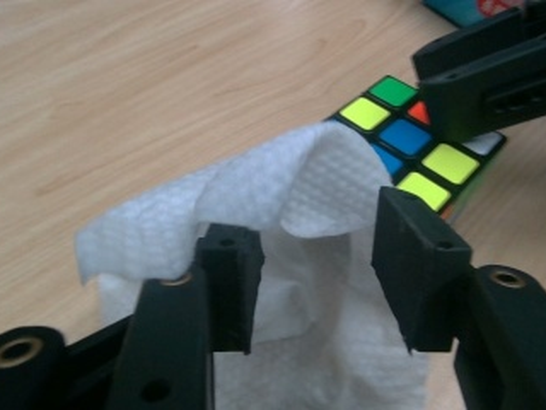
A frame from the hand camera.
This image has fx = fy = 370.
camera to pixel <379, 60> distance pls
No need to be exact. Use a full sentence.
Pixel <379, 60> has a depth from the camera of 0.26 m.
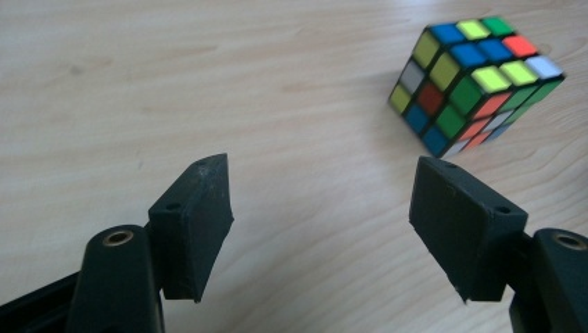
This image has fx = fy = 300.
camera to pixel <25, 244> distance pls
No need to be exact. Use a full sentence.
Pixel <25, 244> has a depth from the camera of 0.14 m.
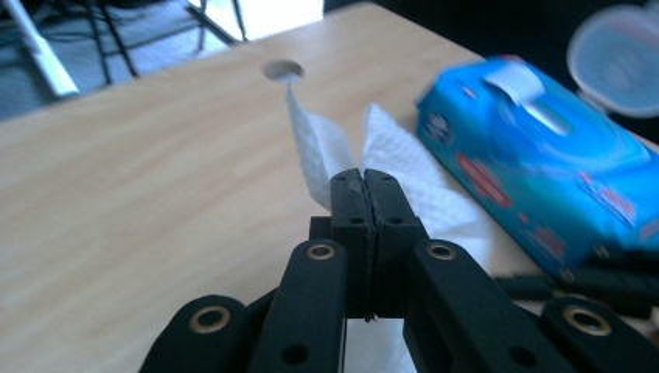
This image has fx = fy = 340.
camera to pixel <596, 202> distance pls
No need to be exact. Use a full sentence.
Pixel <596, 202> has a depth from the camera of 0.22 m.
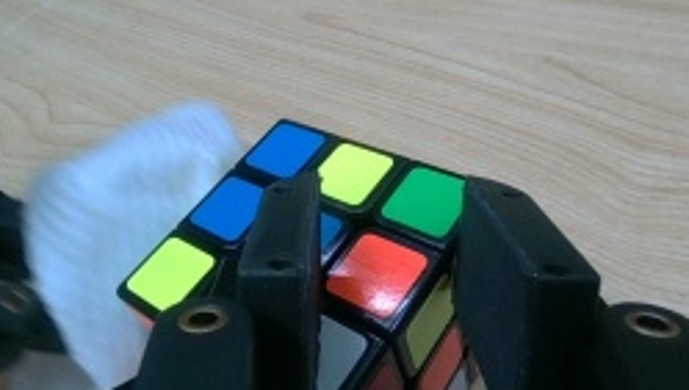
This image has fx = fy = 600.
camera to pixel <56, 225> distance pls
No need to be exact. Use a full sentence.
Pixel <56, 225> has a depth from the camera of 0.13 m.
